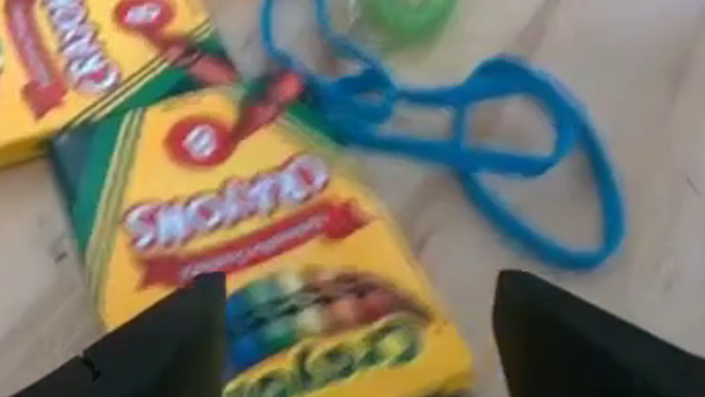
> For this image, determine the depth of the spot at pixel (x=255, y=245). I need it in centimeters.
The camera is 15.6 cm from the spot at pixel (x=255, y=245).
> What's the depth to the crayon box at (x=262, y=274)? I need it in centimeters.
I'd say 15.2 cm.
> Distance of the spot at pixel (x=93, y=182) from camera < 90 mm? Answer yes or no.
No
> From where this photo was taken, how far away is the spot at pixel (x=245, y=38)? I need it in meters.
It's 0.209 m away.
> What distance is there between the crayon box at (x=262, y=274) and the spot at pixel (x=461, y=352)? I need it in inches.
Best guess: 1.9 in.
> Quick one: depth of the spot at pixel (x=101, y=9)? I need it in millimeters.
193 mm, roughly.
